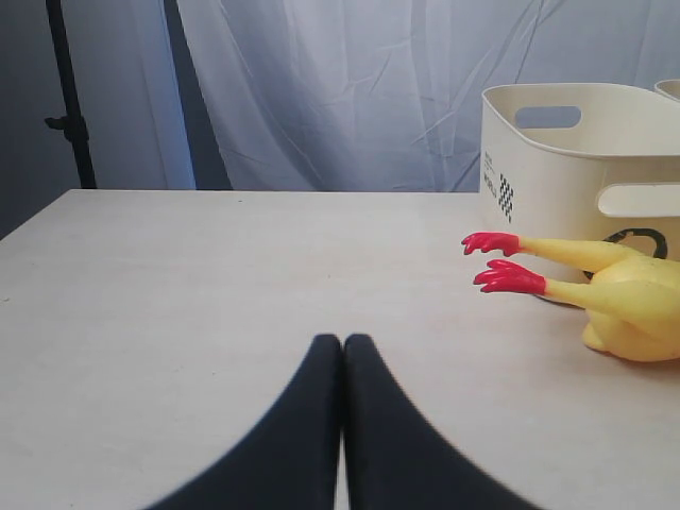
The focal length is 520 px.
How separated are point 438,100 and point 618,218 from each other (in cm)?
43.2

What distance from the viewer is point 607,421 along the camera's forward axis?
352mm

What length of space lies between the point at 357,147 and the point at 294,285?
16.22 inches

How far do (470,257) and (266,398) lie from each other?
0.881 feet

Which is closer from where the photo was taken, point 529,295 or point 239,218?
point 529,295

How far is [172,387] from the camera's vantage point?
1.274ft

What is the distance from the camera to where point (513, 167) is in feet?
1.507

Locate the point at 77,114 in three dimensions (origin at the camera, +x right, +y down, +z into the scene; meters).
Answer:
(-0.380, -0.170, 0.768)

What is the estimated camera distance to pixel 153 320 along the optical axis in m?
0.460

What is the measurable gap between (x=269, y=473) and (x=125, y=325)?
0.430m

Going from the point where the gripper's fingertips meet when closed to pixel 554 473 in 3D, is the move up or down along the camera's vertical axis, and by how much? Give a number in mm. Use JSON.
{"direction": "down", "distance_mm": 114}

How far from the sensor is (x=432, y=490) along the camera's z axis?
6.2 cm

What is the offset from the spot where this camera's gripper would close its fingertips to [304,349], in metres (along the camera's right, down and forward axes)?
(-0.029, 0.063, 0.303)

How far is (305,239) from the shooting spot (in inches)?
22.98

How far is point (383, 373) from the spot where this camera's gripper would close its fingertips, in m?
0.024

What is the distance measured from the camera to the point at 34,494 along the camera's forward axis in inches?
12.30

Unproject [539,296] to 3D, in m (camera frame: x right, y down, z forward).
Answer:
(0.182, 0.060, 0.477)

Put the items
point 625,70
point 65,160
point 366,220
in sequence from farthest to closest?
point 65,160
point 625,70
point 366,220

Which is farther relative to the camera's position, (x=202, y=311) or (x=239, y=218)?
(x=239, y=218)

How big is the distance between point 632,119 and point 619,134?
0.023m

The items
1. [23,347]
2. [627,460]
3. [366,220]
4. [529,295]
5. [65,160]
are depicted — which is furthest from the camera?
[65,160]

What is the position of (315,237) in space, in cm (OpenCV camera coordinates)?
(-2.7, 0.7, 58.8)

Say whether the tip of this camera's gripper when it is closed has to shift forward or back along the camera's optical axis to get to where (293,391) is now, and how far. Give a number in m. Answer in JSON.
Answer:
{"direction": "back", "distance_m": 0.030}

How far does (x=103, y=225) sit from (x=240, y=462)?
0.620 metres

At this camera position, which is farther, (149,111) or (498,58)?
(149,111)

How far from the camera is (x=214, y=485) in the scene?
63 mm

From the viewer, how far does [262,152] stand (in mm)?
945
